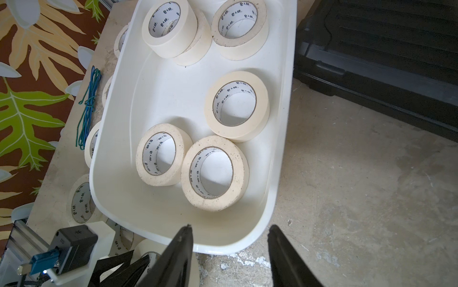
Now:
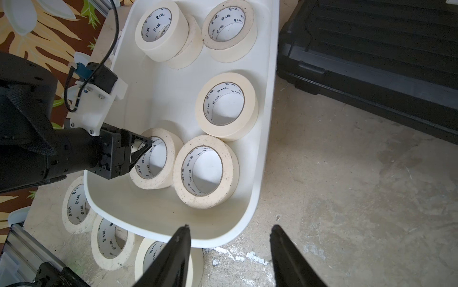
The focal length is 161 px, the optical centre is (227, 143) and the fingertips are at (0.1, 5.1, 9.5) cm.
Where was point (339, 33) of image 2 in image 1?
[361, 32]
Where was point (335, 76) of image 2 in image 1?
[356, 78]
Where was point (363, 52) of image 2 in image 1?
[387, 53]
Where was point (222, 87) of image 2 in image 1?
[232, 86]
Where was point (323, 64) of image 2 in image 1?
[343, 64]
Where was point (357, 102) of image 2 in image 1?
[376, 104]
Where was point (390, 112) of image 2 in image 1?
[411, 116]
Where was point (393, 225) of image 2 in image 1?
[412, 234]
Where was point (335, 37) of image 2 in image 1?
[356, 36]
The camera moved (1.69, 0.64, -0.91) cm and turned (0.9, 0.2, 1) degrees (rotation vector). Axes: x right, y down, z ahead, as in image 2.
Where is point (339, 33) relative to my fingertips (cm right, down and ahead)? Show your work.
Match in image 1: (361, 32)
Lens distortion: small
Corrected for the turn = (361, 32) rotated by (-0.9, -0.2, -1) degrees = (357, 34)
Disparity in x = 357 − 339 = 18 px
Pixels from centre = 357 − 227 = 130 px
Depth = (focal length × move right − pixels from centre × move ahead) ÷ disparity = (161 × 1.69 − 130 × (-0.91)) ÷ 18 = (272.09 − (-118.3)) ÷ 18 = 390.39 ÷ 18 = 21.7 cm
Right of the camera ≈ 15.1 cm
Down from the camera ≈ -13.8 cm
From the fingertips = (right, down, depth) − fingertips = (15.1, -13.8, 21.7) − (0.1, 5.1, 9.5) = (15.0, -18.9, 12.2) cm
Would closing now pinch that exact spot? no
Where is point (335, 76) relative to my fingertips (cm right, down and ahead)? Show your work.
Match in image 1: (356, 78)
Lens distortion: small
Corrected for the turn = (356, 78) rotated by (-0.9, -0.2, -1) degrees = (353, 79)
Disparity in x = 353 − 335 = 18 px
Pixels from centre = 353 − 227 = 126 px
Depth = (focal length × move right − pixels from centre × move ahead) ÷ disparity = (161 × 1.69 − 126 × (-0.91)) ÷ 18 = (272.09 − (-114.66)) ÷ 18 = 386.75 ÷ 18 = 21.5 cm
Right of the camera ≈ 14.4 cm
Down from the camera ≈ -8.3 cm
From the fingertips = (right, down, depth) − fingertips = (14.4, -8.3, 21.5) − (0.1, 5.1, 9.5) = (14.3, -13.4, 12.0) cm
Would closing now pinch that exact spot? no
